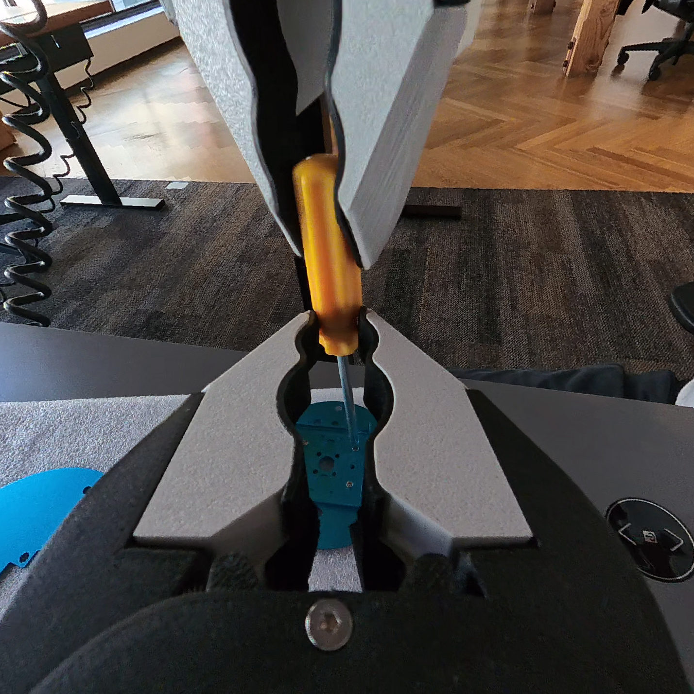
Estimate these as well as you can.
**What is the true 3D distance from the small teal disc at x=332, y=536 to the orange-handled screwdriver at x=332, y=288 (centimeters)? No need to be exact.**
12 centimetres

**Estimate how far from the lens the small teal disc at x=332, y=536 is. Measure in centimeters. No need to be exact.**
18 centimetres

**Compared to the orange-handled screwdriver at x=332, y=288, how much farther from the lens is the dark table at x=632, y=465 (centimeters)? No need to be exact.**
7 centimetres

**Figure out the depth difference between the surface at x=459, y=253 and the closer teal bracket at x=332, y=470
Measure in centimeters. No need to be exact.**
131 centimetres

